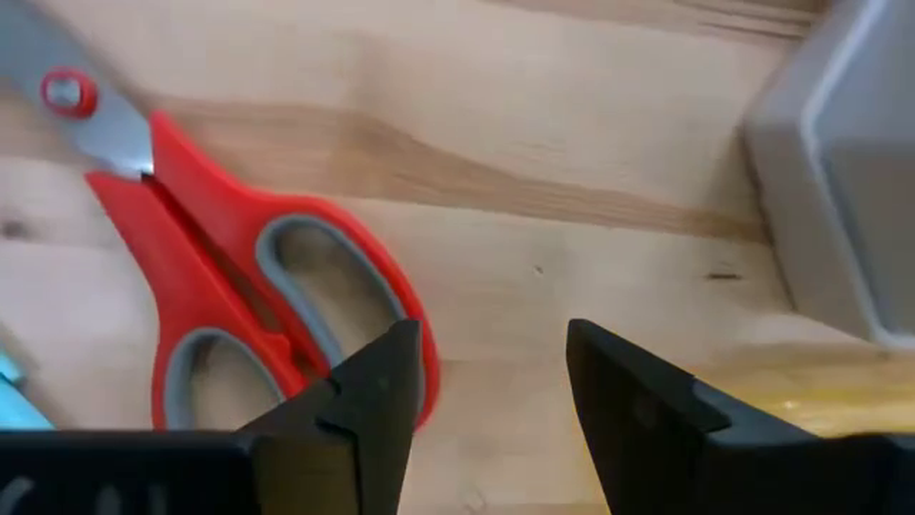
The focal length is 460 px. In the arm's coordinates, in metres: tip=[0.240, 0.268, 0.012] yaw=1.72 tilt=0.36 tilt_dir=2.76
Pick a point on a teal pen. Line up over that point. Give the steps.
Teal pen: pixel (23, 409)
Spot straight below the gripper: (477, 322)
Error right in the picture ≈ -0.115 m
Error up in the picture ≈ -0.017 m
Picture right, in the arm's axes = (cos(yaw), sin(yaw)) = (cos(1.72), sin(1.72)) = (-0.149, 0.989)
Picture up, in the arm's axes = (-sin(yaw), cos(yaw)) = (-0.989, -0.149)
Move = error right * picture right + error up * picture up = -0.115 * (-0.149, 0.989) + (-0.017) * (-0.989, -0.149) = (0.034, -0.111) m
Goal = tip + move = (0.240, 0.268) + (0.034, -0.111) = (0.274, 0.157) m
Length of the move = sqrt(0.034^2 + (-0.111)^2) = 0.116 m
Lined up to begin with (within 0.02 m)? 0.116 >= 0.02, so no
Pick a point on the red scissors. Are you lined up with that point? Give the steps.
Red scissors: pixel (202, 226)
Spot straight below the gripper: (477, 322)
Error right in the picture ≈ -0.073 m
Error up in the picture ≈ 0.027 m
Picture right, in the arm's axes = (cos(yaw), sin(yaw)) = (cos(1.72), sin(1.72)) = (-0.149, 0.989)
Picture up, in the arm's axes = (-sin(yaw), cos(yaw)) = (-0.989, -0.149)
Move = error right * picture right + error up * picture up = -0.073 * (-0.149, 0.989) + 0.027 * (-0.989, -0.149) = (-0.016, -0.076) m
Goal = tip + move = (0.240, 0.268) + (-0.016, -0.076) = (0.224, 0.192) m
Length of the move = sqrt((-0.016)^2 + (-0.076)^2) = 0.078 m
Lined up (within 0.02 m)? 0.078 >= 0.02, so no
